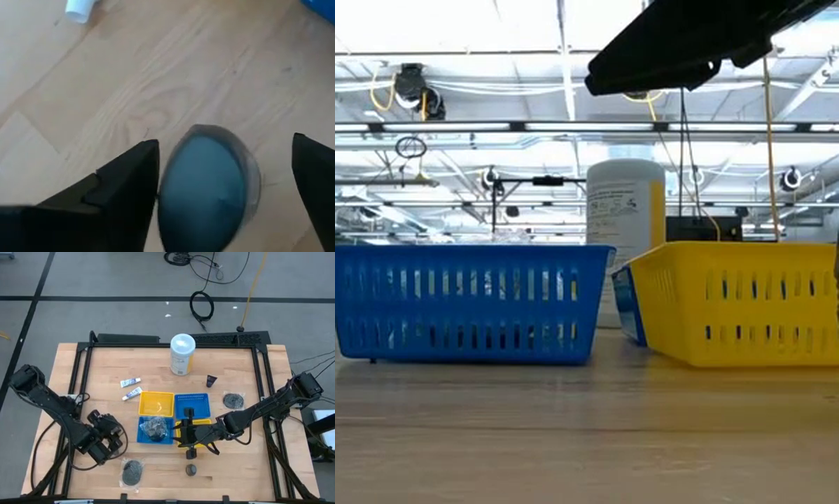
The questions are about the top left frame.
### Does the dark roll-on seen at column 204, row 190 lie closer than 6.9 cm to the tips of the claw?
Yes.

